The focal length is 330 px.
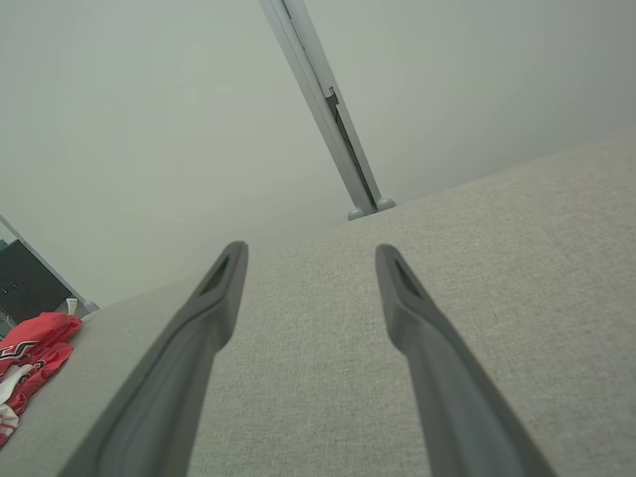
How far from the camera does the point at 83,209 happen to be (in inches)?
33.16

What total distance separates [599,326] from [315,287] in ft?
0.735

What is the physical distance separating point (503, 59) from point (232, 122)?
505 millimetres

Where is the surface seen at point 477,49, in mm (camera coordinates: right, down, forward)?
(267, -316, 528)

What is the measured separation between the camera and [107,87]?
25.73 inches

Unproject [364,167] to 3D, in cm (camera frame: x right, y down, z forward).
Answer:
(9.6, -14.9, 67.2)

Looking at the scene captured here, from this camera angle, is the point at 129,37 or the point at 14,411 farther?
the point at 129,37

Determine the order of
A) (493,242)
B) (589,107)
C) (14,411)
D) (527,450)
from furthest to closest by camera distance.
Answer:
(589,107)
(14,411)
(493,242)
(527,450)

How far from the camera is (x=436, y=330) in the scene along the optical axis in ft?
0.233

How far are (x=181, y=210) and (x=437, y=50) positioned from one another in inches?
25.55

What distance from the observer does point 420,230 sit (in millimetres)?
343

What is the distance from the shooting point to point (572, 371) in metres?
0.171

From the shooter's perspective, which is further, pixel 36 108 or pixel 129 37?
pixel 36 108

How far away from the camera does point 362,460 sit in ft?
0.595

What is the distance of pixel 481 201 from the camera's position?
0.343 metres

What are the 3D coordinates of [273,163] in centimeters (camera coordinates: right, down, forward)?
(-9.6, -16.2, 69.1)

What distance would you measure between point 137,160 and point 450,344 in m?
0.831

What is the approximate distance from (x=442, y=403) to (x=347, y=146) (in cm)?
64.9

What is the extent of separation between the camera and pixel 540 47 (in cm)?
51.1

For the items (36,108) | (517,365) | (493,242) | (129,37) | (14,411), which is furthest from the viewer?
(36,108)

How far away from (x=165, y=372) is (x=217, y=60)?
66.3 cm

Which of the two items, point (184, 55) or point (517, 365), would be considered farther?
point (184, 55)

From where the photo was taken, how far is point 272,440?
21.4 cm
